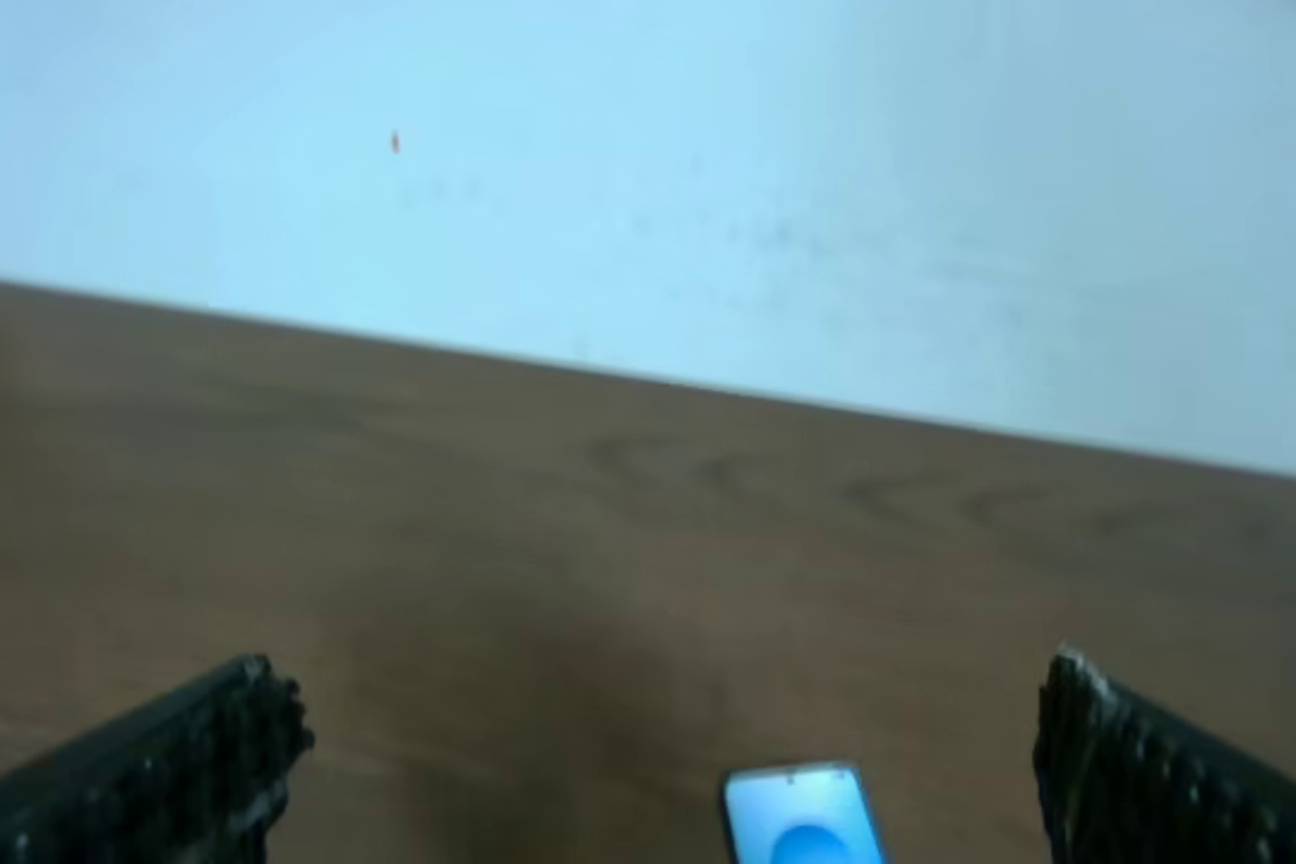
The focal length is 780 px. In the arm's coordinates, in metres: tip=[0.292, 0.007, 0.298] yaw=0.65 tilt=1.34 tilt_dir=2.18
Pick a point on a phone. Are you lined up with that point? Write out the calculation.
Phone: at (795, 807)
Going straight down, the gripper lands: below the picture
Gap right in the picture ≈ 0.108 m
Gap up in the picture ≈ 0.127 m
Picture right, in the arm's axes = (cos(yaw), sin(yaw)) = (cos(0.65), sin(0.65)) = (0.796, 0.605)
Picture up, in the arm's axes = (-sin(yaw), cos(yaw)) = (-0.605, 0.796)
Move = gap right * picture right + gap up * picture up = 0.108 * (0.796, 0.605) + 0.127 * (-0.605, 0.796) = (0.009, 0.166) m
New position = tip + move = (0.292, 0.007) + (0.009, 0.166) = (0.301, 0.173) m
Length of the move = sqrt(0.009^2 + 0.166^2) = 0.166 m
Lined up (within 0.02 m)? 0.166 >= 0.02, so no
